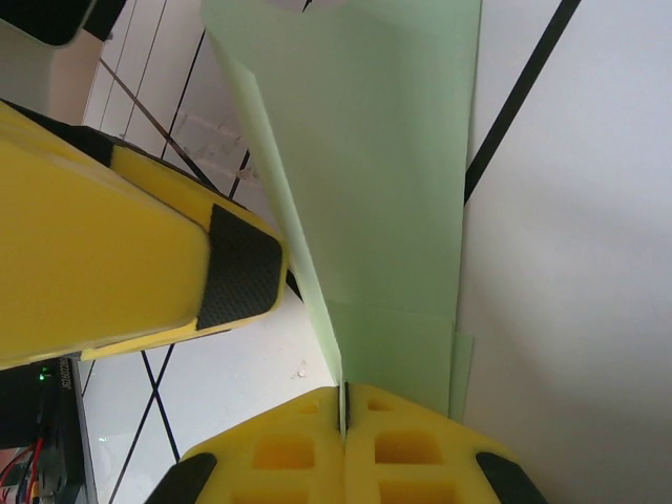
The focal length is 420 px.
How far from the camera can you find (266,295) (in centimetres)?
9.1

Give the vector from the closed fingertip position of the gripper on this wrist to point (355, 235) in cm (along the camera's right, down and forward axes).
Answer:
(0.3, -4.0, 1.6)

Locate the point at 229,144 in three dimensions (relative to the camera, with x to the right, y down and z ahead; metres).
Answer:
(-0.046, -0.049, 0.181)

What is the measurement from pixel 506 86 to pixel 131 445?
23.5 cm

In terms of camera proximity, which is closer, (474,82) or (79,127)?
(474,82)

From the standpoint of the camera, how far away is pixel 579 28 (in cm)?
7.8

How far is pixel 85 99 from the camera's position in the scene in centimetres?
48.8

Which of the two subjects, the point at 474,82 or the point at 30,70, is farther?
the point at 30,70

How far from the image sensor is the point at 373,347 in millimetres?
100

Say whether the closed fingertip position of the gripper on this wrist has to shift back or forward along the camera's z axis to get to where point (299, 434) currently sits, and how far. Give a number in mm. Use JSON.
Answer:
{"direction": "back", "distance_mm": 23}

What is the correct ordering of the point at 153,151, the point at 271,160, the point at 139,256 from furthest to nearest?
the point at 153,151 → the point at 271,160 → the point at 139,256

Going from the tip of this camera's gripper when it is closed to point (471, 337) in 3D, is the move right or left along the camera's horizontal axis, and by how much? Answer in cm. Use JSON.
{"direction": "right", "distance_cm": 2.6}

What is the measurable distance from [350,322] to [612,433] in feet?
0.193

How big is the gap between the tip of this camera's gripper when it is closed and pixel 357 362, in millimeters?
13

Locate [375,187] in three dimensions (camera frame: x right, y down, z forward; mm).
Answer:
(10, -18, 107)

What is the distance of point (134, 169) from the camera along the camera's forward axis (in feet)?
0.351

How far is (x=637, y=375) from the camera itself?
0.209 feet

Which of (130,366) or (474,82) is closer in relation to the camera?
(474,82)

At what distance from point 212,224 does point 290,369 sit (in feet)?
0.178

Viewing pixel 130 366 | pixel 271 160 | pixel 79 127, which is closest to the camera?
pixel 79 127

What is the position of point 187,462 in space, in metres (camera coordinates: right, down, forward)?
(-0.022, 0.031, 0.062)

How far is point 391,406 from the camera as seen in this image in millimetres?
78

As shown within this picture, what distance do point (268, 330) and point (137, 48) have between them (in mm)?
311

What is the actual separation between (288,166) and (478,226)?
6.9 centimetres

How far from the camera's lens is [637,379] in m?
0.064

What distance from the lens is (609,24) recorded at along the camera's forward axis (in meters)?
0.074
